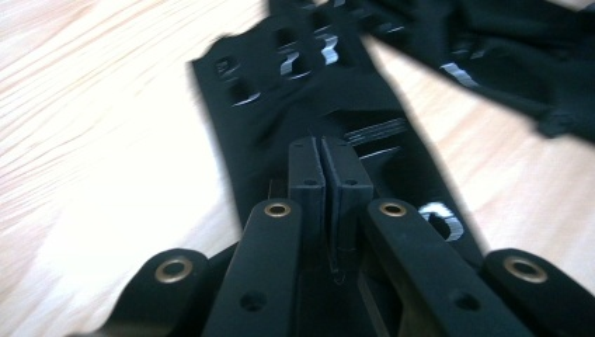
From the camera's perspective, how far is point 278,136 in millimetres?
146

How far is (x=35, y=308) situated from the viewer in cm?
11.4

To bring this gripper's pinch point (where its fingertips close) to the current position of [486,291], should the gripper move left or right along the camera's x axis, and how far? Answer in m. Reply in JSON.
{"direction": "right", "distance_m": 0.022}

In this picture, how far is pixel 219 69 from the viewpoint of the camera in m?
0.166

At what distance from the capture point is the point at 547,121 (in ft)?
0.567

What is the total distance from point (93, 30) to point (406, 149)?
0.183m

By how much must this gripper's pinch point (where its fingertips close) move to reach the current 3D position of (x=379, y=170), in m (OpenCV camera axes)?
(0.028, -0.001, 0.030)

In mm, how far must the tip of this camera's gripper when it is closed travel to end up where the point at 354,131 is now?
47

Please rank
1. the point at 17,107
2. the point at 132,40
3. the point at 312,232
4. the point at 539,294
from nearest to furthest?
the point at 539,294 → the point at 312,232 → the point at 17,107 → the point at 132,40

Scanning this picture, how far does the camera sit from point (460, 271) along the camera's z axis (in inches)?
2.19

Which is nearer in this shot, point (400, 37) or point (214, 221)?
point (214, 221)

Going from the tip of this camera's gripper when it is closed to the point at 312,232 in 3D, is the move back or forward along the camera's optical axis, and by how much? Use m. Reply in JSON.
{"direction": "back", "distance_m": 0.025}

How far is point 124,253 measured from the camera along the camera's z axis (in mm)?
125

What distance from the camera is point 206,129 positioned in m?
0.152

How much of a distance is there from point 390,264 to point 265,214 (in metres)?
0.031

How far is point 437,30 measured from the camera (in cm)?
18.7

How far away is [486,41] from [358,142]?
11.3 centimetres

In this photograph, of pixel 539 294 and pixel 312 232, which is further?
pixel 312 232

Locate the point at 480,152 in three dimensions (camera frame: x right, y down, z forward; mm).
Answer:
(99, -9, 165)

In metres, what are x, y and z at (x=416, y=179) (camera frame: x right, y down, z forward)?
(0.054, 0.005, 0.139)

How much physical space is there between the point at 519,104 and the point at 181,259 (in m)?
0.199

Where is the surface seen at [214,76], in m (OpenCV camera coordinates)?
(-0.045, -0.050, 0.164)

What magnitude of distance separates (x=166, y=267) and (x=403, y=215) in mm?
55

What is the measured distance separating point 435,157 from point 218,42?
13.6cm

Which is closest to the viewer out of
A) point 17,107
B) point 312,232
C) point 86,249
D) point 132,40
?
point 312,232

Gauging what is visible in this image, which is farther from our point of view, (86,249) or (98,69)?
(98,69)

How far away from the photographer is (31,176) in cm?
13.5
